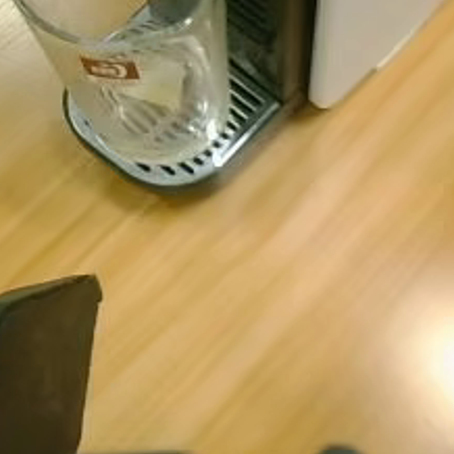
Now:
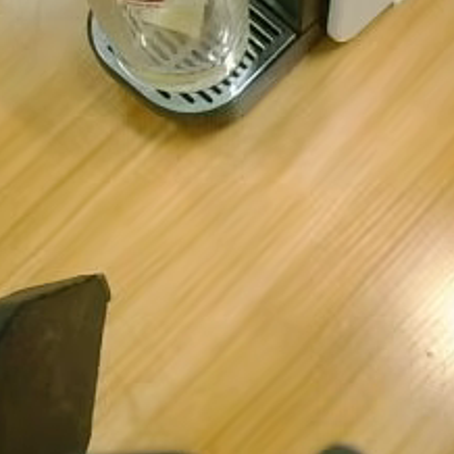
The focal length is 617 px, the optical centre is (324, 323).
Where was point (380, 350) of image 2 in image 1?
[376, 423]
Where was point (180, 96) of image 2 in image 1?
[160, 169]
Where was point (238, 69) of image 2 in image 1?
[220, 139]
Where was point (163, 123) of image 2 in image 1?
[143, 196]
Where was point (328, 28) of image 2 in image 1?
[310, 95]
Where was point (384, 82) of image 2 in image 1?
[369, 144]
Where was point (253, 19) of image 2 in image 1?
[233, 90]
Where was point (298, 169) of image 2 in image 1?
[285, 236]
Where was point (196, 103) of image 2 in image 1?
[177, 175]
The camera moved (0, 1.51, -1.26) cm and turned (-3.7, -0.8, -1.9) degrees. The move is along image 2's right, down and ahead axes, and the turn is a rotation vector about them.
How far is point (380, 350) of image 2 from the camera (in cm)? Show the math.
In image 1: (376, 423)
Lens distortion: small
Without the rotation = (376, 423) rotated by (3.7, 0.8, 1.9) degrees = (382, 384)
Shift in y = 384 - 350 = 34 px
Pixels from centre = 384 - 323 = 61 px
Depth = (focal length * move down - pixels from centre * move ahead) / shift = (617 * 1.51 - 61 * (-1.26)) / 34 = (931.67 - (-76.86)) / 34 = 1008.53 / 34 = 29.7 cm
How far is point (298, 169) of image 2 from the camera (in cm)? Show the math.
In image 1: (285, 236)
Lens distortion: small
Without the rotation = (285, 236) rotated by (3.7, 0.8, 1.9) degrees = (297, 194)
Shift in y = 194 - 169 = 25 px
Pixels from centre = 194 - 323 = -129 px
Depth = (focal length * move down - pixels from centre * move ahead) / shift = (617 * 1.51 - (-129) * (-1.26)) / 25 = (931.67 - 162.54) / 25 = 769.13 / 25 = 30.8 cm
